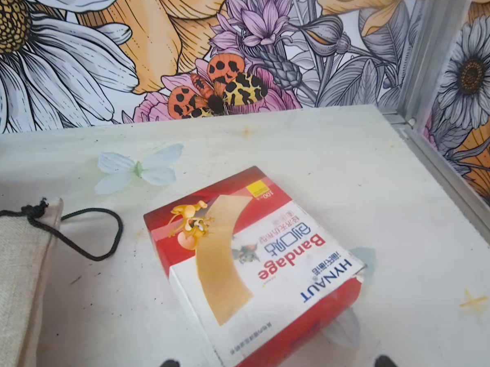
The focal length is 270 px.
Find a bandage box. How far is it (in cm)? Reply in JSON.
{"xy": [253, 272], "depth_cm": 17.8}
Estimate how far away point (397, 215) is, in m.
0.271
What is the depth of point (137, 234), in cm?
25.7
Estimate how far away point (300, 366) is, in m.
0.177
